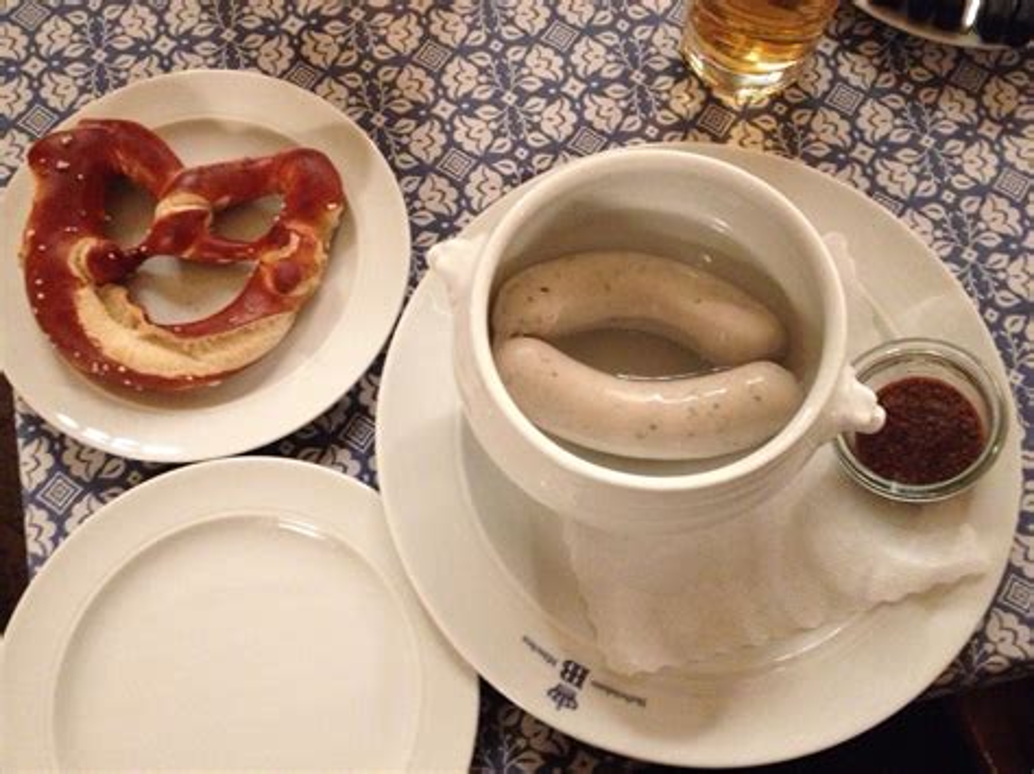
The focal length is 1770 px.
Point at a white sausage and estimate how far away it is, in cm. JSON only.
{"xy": [646, 404], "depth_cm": 74.4}
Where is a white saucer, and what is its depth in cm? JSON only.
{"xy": [539, 594], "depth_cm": 79.5}
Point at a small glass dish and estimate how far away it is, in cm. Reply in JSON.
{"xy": [934, 369], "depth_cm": 82.9}
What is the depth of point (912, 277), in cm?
84.2
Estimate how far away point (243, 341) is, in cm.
86.6
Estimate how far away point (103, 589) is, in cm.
83.2
